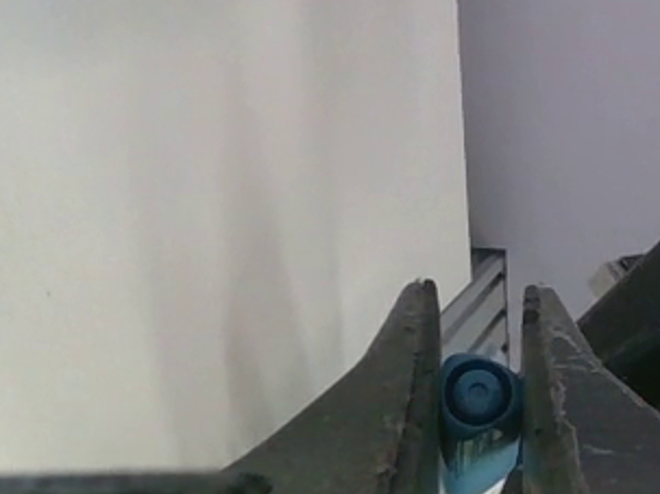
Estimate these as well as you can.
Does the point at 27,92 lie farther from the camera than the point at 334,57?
no
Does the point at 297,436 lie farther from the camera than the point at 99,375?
no
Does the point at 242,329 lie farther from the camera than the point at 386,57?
no
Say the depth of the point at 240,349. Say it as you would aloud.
four hundred six millimetres
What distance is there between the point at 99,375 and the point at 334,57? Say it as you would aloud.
two hundred two millimetres
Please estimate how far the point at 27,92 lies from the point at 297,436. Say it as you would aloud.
two hundred thirty millimetres
